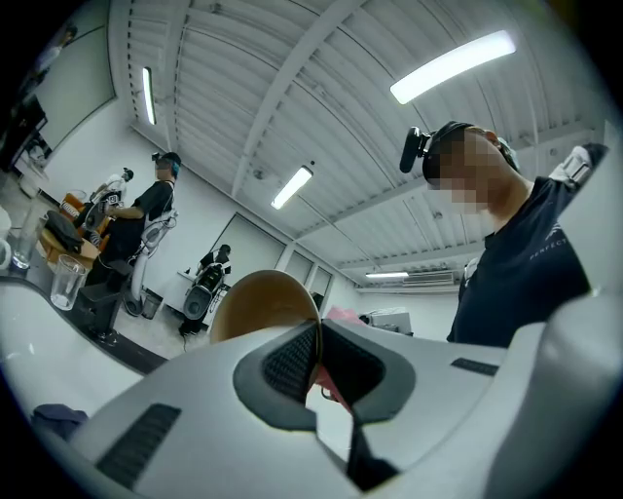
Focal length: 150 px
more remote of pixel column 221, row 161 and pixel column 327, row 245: pixel column 327, row 245
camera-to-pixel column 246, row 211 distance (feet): 11.8
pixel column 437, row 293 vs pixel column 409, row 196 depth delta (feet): 4.7
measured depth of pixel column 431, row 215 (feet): 6.4
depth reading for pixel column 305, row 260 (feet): 14.5
